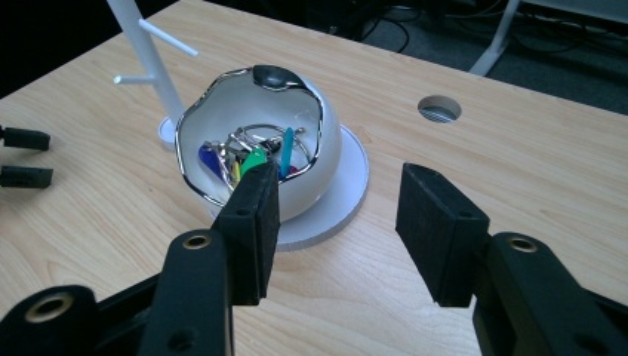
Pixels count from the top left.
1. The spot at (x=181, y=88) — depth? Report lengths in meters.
~0.447m
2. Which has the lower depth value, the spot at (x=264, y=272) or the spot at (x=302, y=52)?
the spot at (x=264, y=272)
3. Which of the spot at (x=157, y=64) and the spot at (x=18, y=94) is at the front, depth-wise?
the spot at (x=157, y=64)
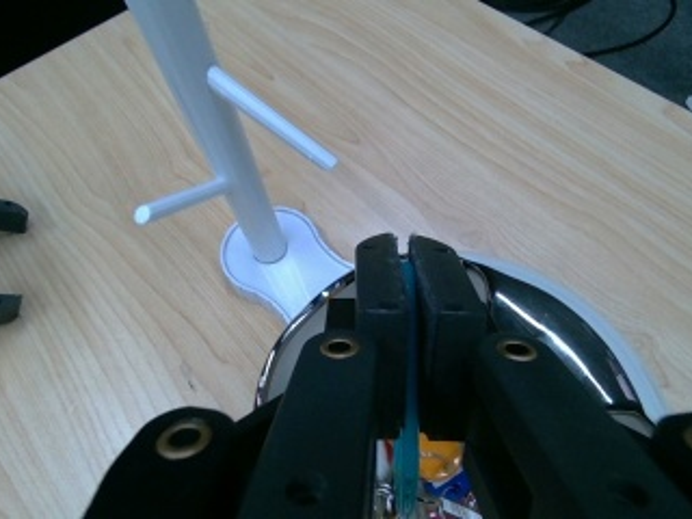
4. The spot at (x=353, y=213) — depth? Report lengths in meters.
~0.295m
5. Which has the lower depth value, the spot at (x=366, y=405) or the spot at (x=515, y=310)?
the spot at (x=366, y=405)
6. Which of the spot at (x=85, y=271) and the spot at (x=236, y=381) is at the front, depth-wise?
the spot at (x=236, y=381)
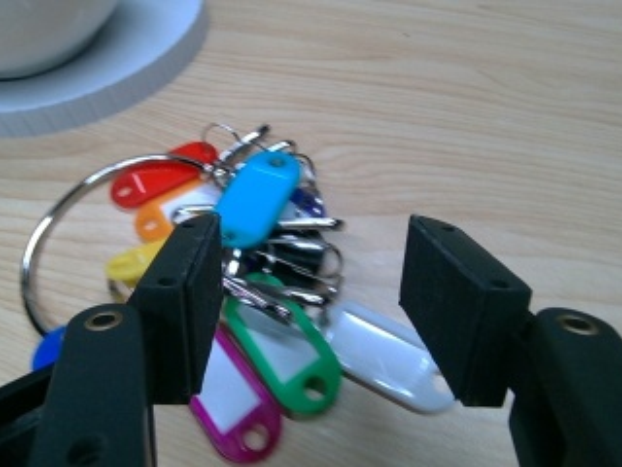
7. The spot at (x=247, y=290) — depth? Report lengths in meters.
~0.132m
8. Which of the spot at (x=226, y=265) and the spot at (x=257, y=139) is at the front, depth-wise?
the spot at (x=226, y=265)
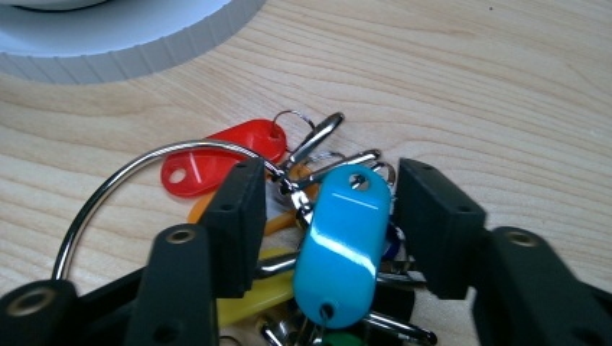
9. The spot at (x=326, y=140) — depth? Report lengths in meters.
~0.125m
